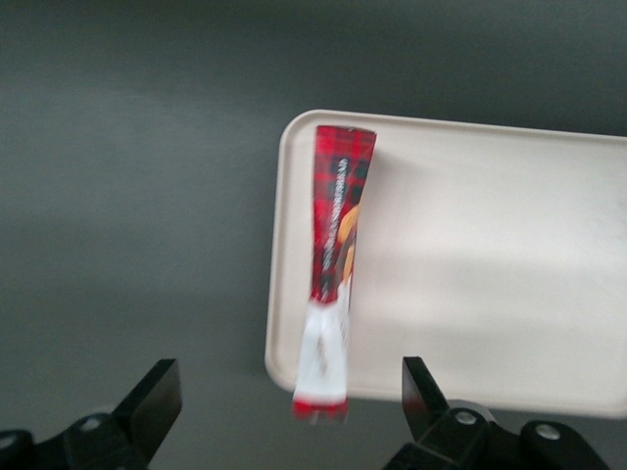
shift to point the jaws at the snack packet at (333, 264):
Right by 0.024 m and up by 0.020 m.
forward reach from the gripper tips to the snack packet at (333, 264):
0.098 m.
